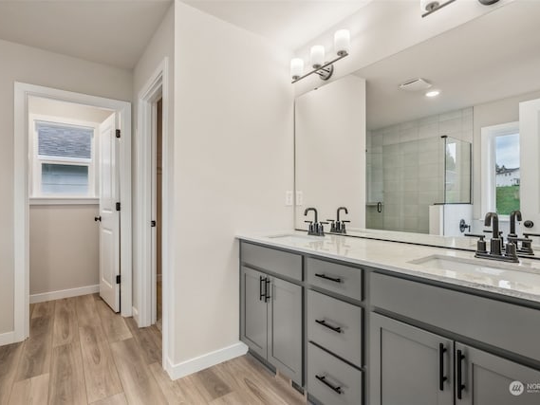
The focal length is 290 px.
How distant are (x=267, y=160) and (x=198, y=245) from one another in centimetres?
85

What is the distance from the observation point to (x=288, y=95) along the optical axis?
247 centimetres

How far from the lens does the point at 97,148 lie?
3694 mm

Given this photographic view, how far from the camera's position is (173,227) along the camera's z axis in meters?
1.90

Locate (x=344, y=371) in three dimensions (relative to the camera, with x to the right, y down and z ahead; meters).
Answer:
(0.35, 0.79, 1.36)

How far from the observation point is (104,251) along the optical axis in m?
3.18

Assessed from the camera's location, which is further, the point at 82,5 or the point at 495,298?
the point at 82,5

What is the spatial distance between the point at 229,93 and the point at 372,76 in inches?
39.1

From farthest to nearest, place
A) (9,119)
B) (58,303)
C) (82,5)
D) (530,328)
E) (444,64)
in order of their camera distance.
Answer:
1. (58,303)
2. (9,119)
3. (82,5)
4. (444,64)
5. (530,328)

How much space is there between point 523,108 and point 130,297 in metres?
3.28

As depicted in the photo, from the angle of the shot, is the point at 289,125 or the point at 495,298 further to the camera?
the point at 289,125

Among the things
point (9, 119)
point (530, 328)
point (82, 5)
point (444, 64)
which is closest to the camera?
point (530, 328)

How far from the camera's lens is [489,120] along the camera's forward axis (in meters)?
1.40

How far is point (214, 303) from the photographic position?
2.05 meters

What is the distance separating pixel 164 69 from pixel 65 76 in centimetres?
129

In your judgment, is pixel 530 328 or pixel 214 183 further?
pixel 214 183

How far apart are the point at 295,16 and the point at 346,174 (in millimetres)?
1167

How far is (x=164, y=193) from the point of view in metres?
2.03

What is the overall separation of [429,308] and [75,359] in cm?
238

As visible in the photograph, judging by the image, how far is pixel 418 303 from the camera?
107 centimetres

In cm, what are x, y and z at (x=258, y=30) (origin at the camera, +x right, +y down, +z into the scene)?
(-9, -131, 221)

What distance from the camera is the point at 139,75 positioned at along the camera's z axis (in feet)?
8.97

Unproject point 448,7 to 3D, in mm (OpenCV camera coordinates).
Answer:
(932, -1021, 1499)
